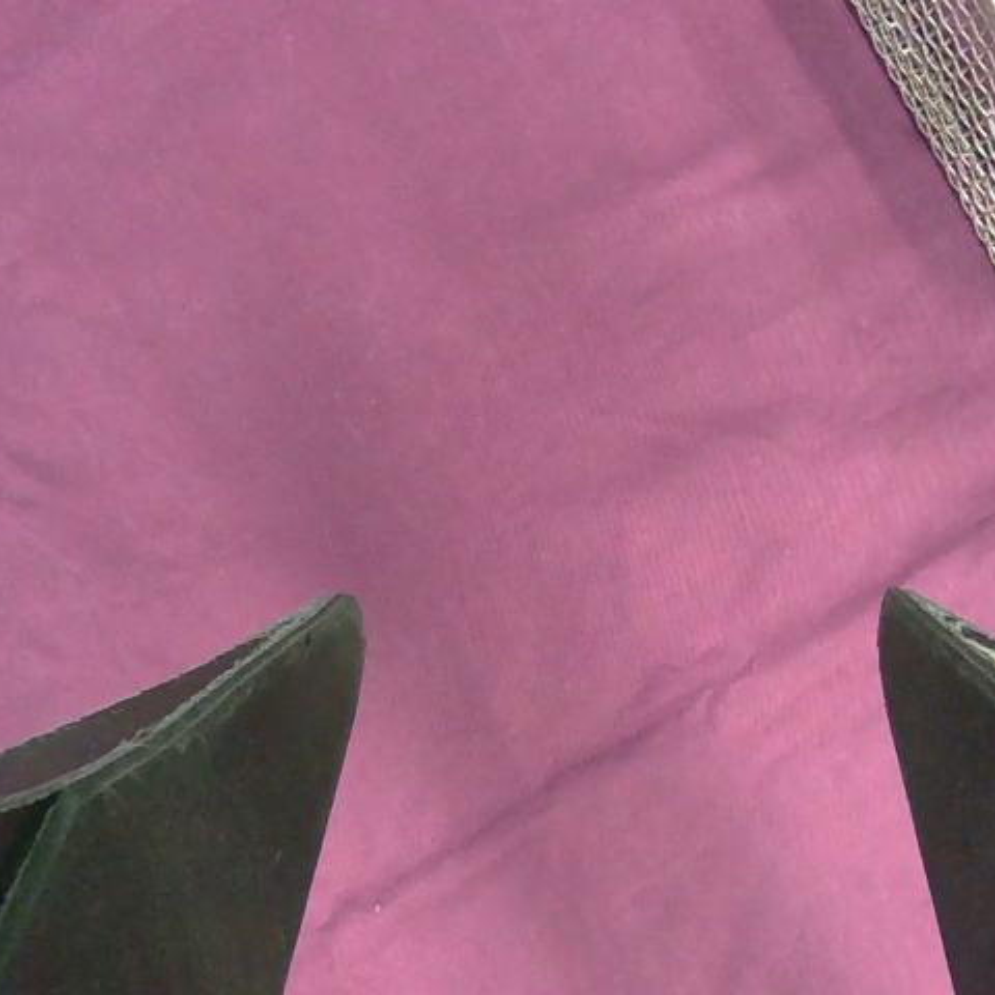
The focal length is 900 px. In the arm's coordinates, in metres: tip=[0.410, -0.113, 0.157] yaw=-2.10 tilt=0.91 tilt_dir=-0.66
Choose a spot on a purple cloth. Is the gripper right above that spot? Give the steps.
Purple cloth: at (469, 311)
Going straight down, the gripper lands at: (545, 567)
Offset right in the image ≈ -0.024 m
Offset up in the image ≈ 0.081 m
Image right, in the arm's axes = (cos(yaw), sin(yaw)) = (cos(-2.10), sin(-2.10)) = (-0.505, -0.863)
Image up, in the arm's axes = (-sin(yaw), cos(yaw)) = (0.863, -0.505)
Move = offset right × image right + offset up × image up = -0.024 × (-0.505, -0.863) + 0.081 × (0.863, -0.505) = (0.082, -0.020) m
New position = tip + move = (0.410, -0.113) + (0.082, -0.020) = (0.492, -0.133) m
Length of the move = √(0.082² + (-0.020)²) = 0.084 m
Lined up (within 0.02 m)? 0.084 ≥ 0.02, so no
